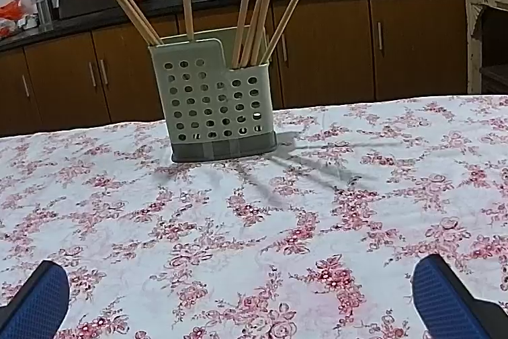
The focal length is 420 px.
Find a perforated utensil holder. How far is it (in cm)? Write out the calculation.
Position in the image: (218, 110)
Endpoints: (162, 104), (269, 86)
Span in pixels = √((269 - 162)² + (104 - 86)²) = 109 px
Real span ≈ 12.5 cm
Depth = focal length × real span / span in pixels = 420 × 12.5 / 109 = 48.2 cm
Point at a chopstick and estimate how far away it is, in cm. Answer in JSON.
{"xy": [236, 52], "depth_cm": 43.3}
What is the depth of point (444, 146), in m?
0.443
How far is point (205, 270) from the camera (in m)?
0.309
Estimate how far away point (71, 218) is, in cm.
40.3
